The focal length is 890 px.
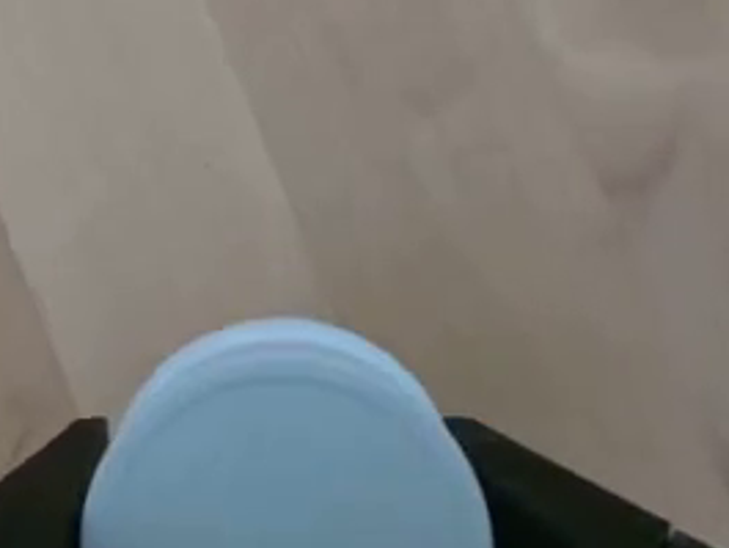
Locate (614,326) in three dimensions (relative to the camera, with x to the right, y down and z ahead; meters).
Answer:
(0.039, 0.009, 0.157)

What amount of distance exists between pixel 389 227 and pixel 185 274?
36mm

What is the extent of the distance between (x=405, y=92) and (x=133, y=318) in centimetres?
6.0

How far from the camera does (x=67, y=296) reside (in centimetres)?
15.0

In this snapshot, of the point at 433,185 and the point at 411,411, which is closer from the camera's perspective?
the point at 411,411

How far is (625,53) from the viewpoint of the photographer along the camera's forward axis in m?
0.160

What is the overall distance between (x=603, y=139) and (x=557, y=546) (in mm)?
95

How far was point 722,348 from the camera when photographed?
0.157m

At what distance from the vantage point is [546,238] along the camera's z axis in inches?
6.17

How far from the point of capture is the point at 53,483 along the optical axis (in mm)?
79

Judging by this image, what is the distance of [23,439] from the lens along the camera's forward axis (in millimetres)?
148

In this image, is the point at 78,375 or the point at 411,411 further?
the point at 78,375

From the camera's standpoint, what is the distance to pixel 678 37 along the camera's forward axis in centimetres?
16.0

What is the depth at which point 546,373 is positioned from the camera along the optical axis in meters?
0.155

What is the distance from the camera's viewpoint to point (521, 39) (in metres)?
0.159

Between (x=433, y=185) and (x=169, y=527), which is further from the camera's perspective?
(x=433, y=185)

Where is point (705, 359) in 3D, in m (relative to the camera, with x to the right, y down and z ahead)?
(0.053, 0.014, 0.157)

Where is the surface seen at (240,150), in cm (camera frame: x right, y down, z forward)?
(-2.2, -2.1, 15.4)

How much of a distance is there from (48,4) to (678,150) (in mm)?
110

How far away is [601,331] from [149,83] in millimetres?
87
